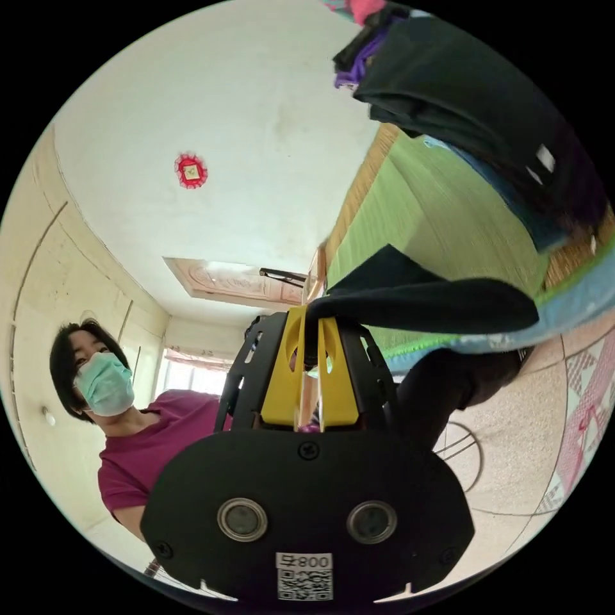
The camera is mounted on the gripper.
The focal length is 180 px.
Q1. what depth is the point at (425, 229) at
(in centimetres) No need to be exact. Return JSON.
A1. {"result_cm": 40}

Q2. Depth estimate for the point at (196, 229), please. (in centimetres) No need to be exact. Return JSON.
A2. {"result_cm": 147}

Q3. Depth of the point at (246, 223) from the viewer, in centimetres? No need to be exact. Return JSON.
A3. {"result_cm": 145}

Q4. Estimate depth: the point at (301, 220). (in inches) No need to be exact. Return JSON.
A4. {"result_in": 56}

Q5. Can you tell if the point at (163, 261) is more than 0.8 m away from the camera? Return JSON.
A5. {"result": true}

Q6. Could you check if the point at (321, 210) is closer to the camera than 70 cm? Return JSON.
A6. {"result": false}

